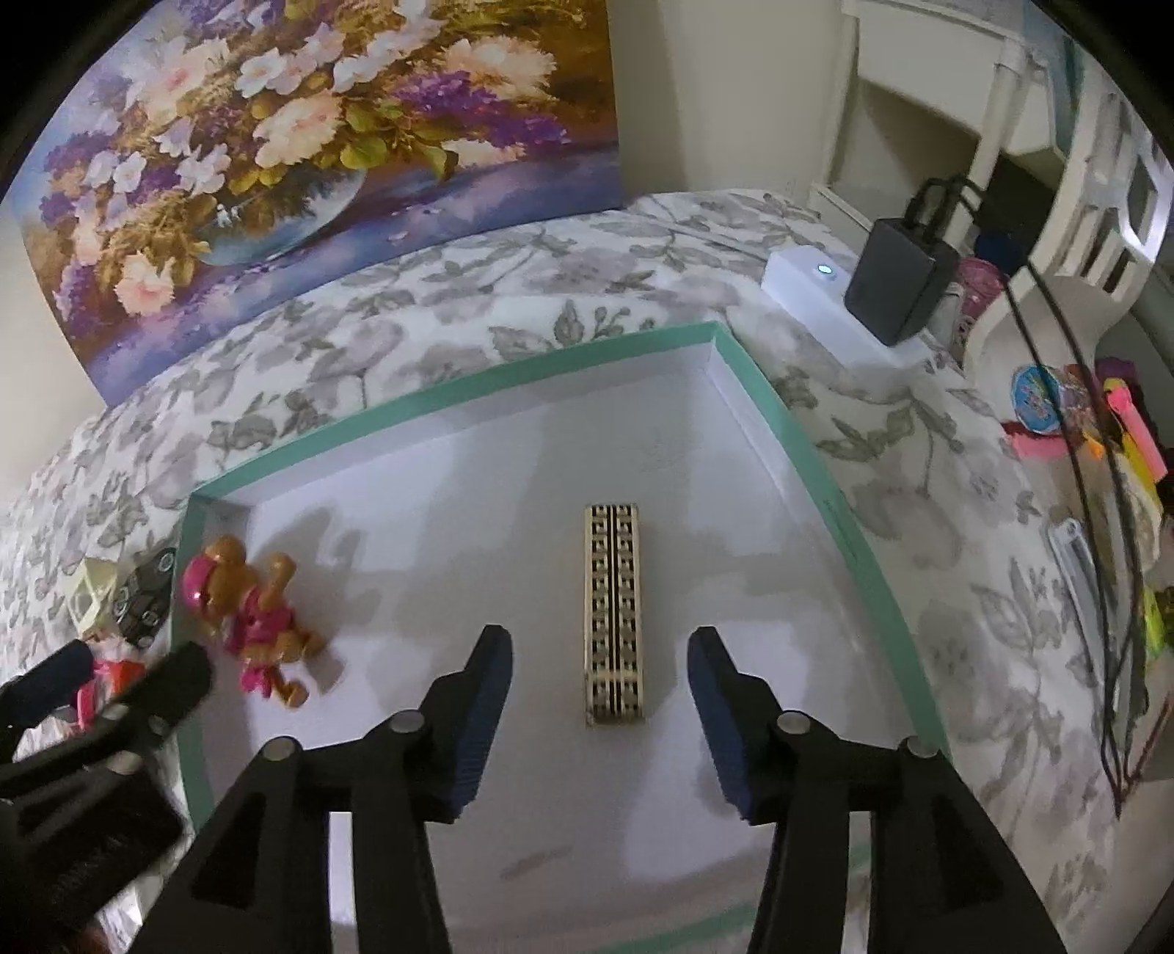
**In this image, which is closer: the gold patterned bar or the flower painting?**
Between the gold patterned bar and the flower painting, the one closer to the camera is the gold patterned bar.

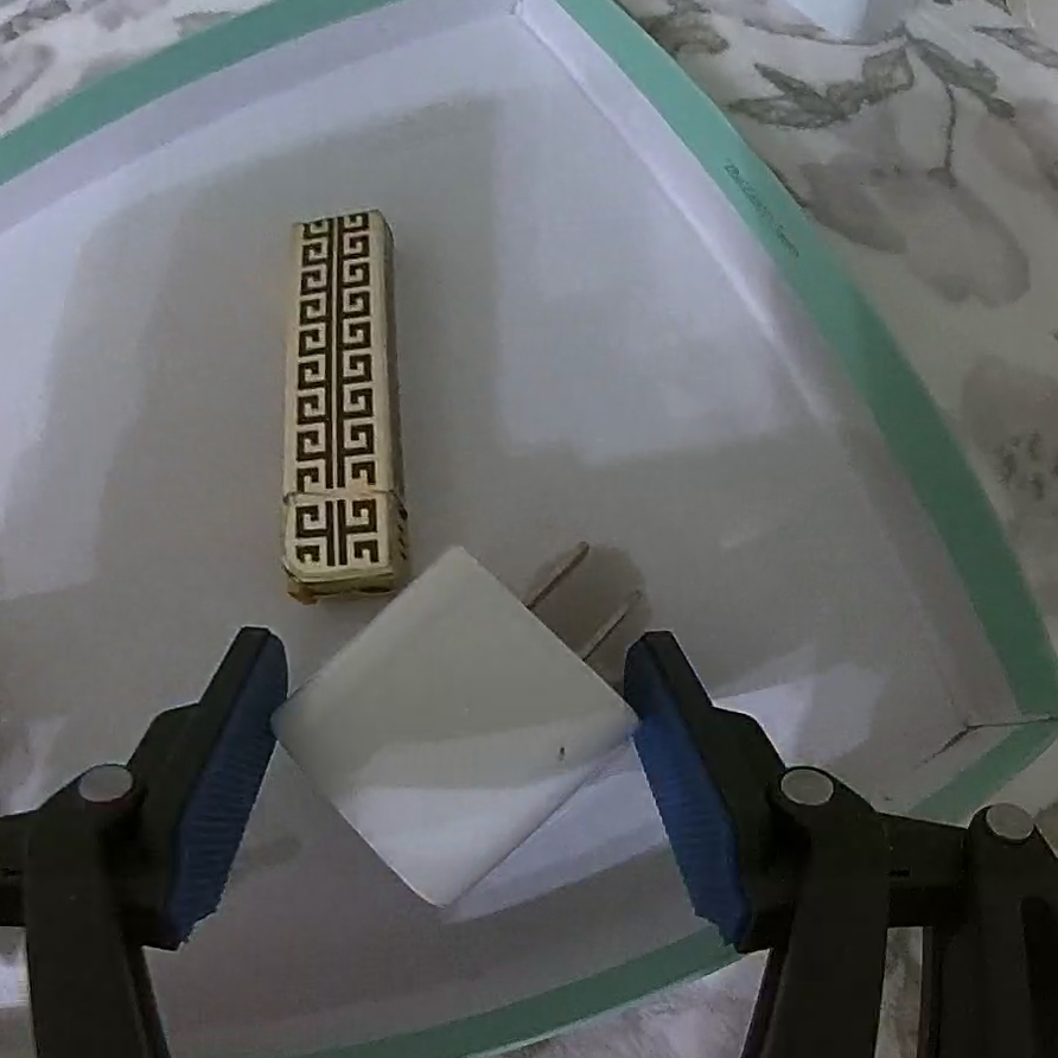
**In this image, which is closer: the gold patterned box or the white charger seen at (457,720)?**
Between the gold patterned box and the white charger seen at (457,720), the one closer to the camera is the white charger.

